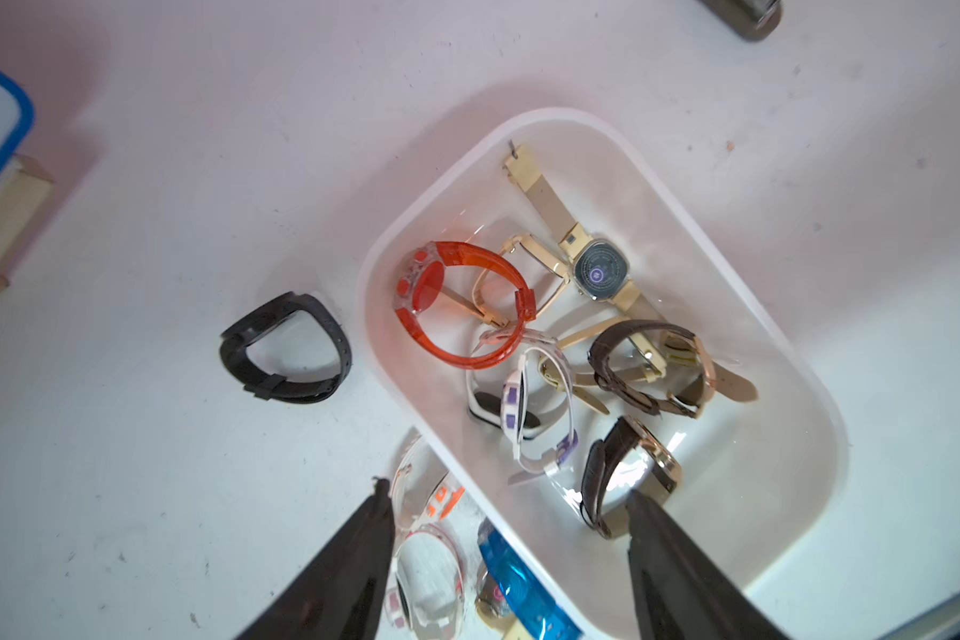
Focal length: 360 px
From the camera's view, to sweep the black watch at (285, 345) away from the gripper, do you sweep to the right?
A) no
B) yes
A) no
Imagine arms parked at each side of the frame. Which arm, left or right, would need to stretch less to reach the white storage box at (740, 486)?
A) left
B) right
B) right
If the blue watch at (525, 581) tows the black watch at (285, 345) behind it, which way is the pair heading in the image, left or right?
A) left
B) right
B) right
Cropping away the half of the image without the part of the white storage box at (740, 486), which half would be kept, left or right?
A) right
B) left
A) right
